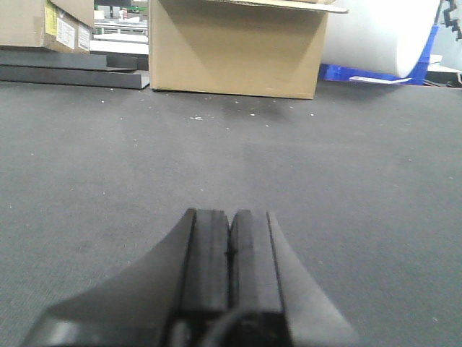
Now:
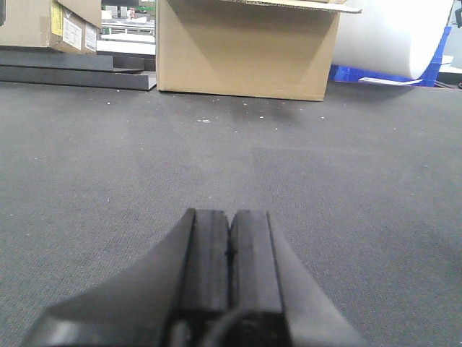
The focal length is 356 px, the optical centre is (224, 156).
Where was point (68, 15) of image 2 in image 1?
[61, 15]
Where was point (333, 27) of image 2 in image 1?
[321, 27]
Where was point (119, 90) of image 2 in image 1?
[113, 88]
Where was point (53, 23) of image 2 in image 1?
[46, 23]
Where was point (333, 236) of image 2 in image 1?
[318, 224]
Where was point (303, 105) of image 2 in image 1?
[293, 103]
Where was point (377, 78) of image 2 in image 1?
[366, 77]
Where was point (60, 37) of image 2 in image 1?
[54, 36]
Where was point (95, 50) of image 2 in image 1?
[89, 49]
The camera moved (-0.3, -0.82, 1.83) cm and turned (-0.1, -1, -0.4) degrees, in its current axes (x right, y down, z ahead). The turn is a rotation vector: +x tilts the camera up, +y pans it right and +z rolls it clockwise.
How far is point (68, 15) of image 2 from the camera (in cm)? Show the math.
Same point in image 1: (61, 15)
Lens distortion: small
Without the rotation = (61, 15) rotated by (0.1, 1, 0.4) degrees = (69, 14)
Disparity in x = 69 − 68 = 1 px, too small to triangulate
Depth by eye ≈ 92.6 cm
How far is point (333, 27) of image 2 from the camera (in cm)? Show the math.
Same point in image 1: (321, 27)
Lens distortion: small
Without the rotation = (321, 27) rotated by (0.1, 1, 0.4) degrees = (329, 26)
Disparity in x = 329 − 333 = -4 px, too small to triangulate
Depth by eye ≈ 90.2 cm
